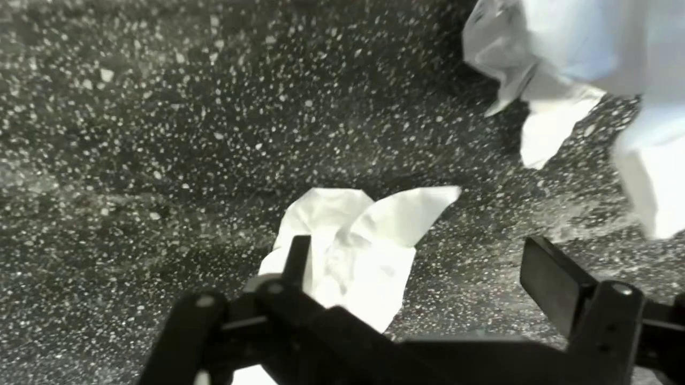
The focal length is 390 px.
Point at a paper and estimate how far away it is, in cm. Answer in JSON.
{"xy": [367, 231], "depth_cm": 22.5}
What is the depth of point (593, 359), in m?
0.080
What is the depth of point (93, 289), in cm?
23.1
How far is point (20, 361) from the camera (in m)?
0.253
